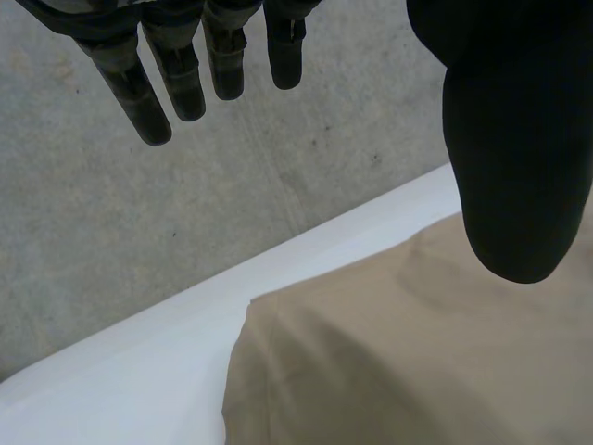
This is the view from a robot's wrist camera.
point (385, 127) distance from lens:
74.2 centimetres
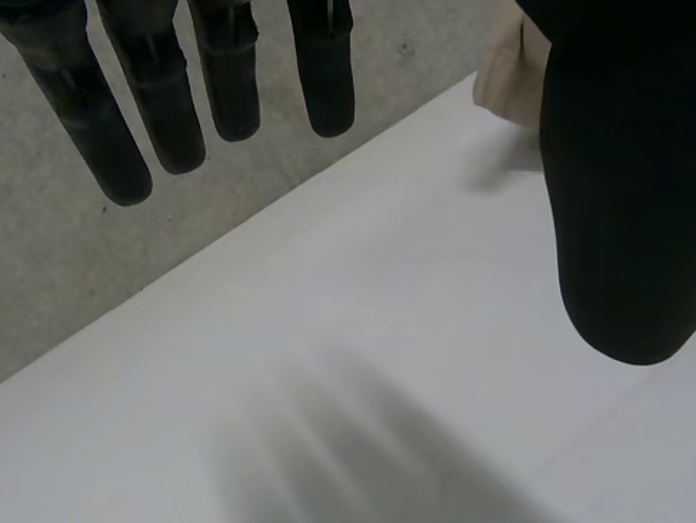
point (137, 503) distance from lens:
35.4 centimetres
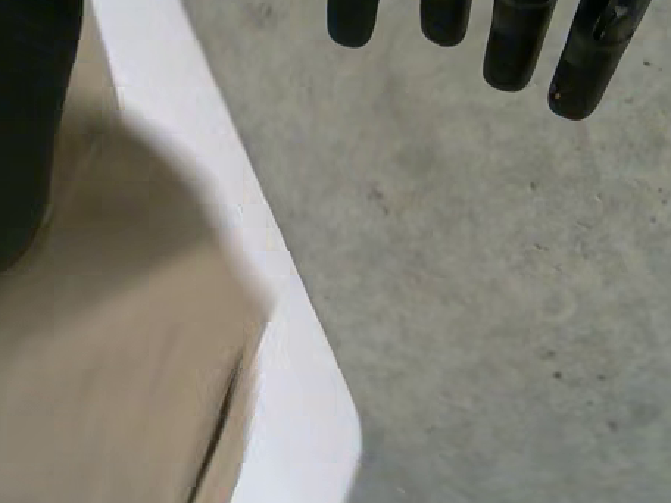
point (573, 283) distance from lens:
54.5 centimetres
